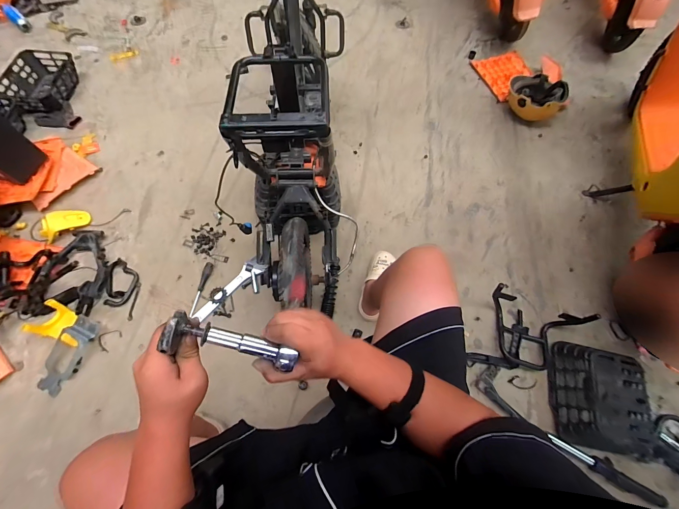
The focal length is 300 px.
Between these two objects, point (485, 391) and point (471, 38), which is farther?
point (471, 38)

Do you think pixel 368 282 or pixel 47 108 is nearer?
pixel 368 282

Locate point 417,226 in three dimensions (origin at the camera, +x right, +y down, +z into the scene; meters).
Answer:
(0.322, -0.115, 1.262)

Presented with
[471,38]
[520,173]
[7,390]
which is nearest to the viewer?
[7,390]

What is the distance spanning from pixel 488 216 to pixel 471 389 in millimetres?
716

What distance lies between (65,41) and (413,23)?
1.929 meters

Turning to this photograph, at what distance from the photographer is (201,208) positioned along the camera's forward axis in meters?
1.272

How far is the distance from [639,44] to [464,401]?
7.789 ft

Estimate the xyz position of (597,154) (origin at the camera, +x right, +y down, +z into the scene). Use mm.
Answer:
(1253, -483, 1478)

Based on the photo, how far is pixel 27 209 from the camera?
1.233 meters

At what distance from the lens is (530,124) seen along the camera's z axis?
1.518 meters

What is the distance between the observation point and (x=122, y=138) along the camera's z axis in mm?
1419

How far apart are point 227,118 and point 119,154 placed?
1.117 meters

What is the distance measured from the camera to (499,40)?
167.8cm

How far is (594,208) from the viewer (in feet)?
4.390

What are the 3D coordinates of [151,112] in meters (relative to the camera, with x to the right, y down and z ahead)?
(-0.927, -0.701, 1.500)

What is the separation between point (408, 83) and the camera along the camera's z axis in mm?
1623

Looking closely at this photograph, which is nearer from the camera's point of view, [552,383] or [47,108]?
[552,383]

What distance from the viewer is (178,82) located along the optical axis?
5.179 feet

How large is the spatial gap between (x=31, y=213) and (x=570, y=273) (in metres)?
2.176

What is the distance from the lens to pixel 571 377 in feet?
3.259

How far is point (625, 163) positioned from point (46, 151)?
2.563 metres

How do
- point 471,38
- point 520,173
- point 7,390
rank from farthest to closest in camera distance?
point 471,38
point 520,173
point 7,390
